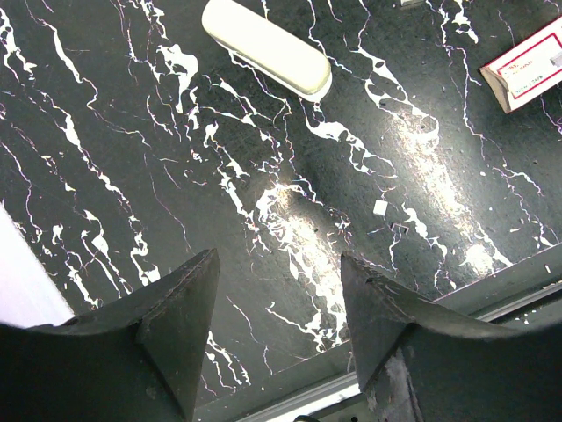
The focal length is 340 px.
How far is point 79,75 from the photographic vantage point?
0.310 metres

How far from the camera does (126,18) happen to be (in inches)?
11.59

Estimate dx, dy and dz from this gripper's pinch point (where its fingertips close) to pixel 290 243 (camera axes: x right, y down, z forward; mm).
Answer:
(9, 7, 161)

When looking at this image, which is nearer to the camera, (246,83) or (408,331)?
(408,331)

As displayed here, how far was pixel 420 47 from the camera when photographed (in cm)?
26.6

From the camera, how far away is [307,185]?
0.298m

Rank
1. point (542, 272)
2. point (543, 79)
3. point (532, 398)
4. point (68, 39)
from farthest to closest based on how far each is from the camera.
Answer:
point (68, 39), point (542, 272), point (543, 79), point (532, 398)

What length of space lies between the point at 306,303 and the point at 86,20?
0.322 meters

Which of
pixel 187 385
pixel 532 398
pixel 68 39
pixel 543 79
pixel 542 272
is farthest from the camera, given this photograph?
pixel 68 39

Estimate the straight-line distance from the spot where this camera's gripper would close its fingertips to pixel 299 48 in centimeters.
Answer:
15.7

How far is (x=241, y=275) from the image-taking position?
1.057ft

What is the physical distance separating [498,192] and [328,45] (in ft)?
0.600

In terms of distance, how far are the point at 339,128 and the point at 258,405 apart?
0.936ft

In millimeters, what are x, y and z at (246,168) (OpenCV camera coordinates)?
(-32, -40, 303)

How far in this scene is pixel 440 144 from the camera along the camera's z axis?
0.908ft

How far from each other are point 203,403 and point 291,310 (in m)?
0.144

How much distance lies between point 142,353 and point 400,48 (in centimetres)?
28.2

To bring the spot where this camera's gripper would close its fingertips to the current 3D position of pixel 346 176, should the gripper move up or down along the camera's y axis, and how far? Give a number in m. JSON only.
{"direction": "up", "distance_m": 0.052}

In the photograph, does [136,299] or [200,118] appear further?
[200,118]

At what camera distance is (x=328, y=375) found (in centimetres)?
33.3

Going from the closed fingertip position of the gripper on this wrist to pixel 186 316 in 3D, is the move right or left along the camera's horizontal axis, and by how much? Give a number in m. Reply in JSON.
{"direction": "left", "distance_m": 0.027}

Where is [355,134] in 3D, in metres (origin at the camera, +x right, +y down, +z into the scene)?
(0.061, -0.066, 0.285)

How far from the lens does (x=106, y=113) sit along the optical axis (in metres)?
0.312

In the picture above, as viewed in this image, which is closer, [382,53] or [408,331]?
[408,331]

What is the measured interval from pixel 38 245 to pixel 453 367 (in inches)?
15.96

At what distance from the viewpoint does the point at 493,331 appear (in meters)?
0.064

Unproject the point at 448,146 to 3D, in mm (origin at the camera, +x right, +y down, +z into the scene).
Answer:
(135, -55, 276)
